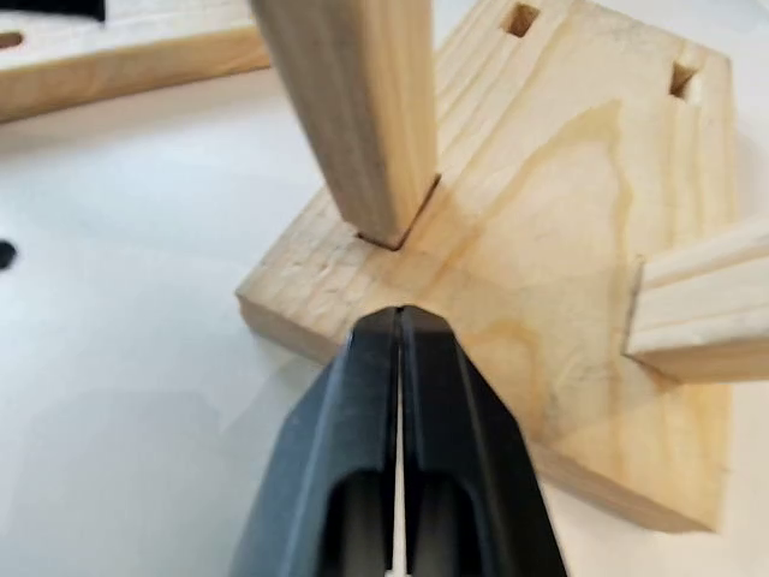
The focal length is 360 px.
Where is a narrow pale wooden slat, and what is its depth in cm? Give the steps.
Location: (701, 315)
Opposite edges: (698, 243), (698, 381)
Size in pixels = 381 - 243 = 138 px
Physical size ~ 3.6 cm
Depth = focal length * physical size / size in pixels = 360 * 3.6 / 138 = 9.4 cm
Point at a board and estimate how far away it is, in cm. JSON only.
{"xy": [585, 120], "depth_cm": 14.6}
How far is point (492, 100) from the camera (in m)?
0.146
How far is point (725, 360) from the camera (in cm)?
8.4
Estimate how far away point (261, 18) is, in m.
0.061
